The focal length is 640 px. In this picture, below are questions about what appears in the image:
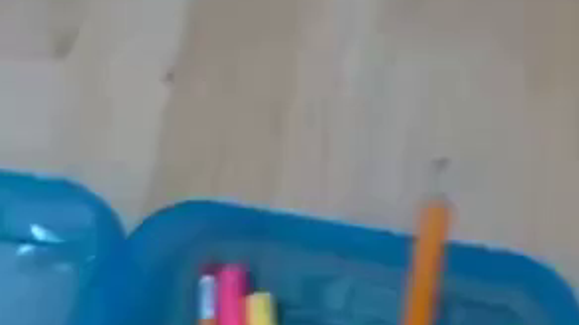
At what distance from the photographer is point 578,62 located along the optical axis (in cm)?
21.2

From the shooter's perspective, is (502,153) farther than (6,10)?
No

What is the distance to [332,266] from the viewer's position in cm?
20.4

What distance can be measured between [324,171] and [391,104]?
0.033 meters

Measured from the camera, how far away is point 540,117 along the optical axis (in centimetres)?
20.8

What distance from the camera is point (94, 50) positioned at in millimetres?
262

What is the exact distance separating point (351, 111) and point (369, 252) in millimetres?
53

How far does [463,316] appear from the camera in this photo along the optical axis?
0.185 meters

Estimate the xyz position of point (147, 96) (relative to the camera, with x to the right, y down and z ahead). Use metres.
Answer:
(-0.051, -0.024, 0.248)

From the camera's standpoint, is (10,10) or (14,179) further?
(10,10)

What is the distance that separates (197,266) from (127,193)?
0.041 m

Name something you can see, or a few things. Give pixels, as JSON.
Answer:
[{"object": "orange pencil", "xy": [413, 312]}]

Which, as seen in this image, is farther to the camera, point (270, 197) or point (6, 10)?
point (6, 10)

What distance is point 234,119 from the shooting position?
0.236 metres

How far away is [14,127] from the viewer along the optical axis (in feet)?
0.846

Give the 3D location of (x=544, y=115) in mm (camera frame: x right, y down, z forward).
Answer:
(85, -16, 208)

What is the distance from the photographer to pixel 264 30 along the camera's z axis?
0.809ft

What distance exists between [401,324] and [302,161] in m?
0.067
